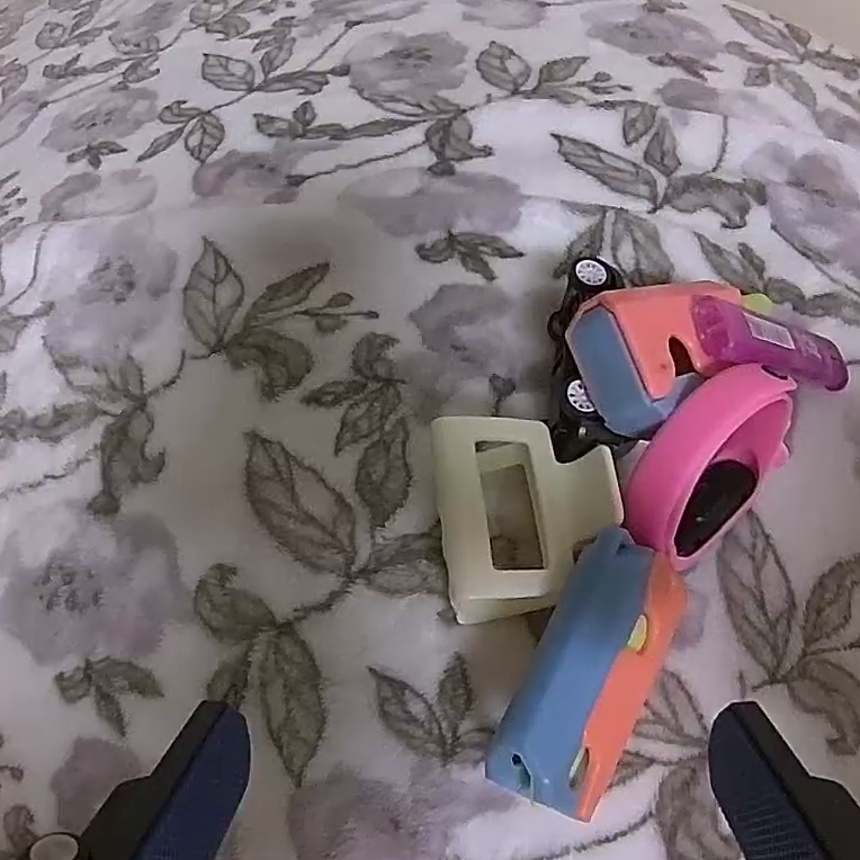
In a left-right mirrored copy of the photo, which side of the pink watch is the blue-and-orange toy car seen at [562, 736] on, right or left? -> Right.
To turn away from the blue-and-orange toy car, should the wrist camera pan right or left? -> Left.
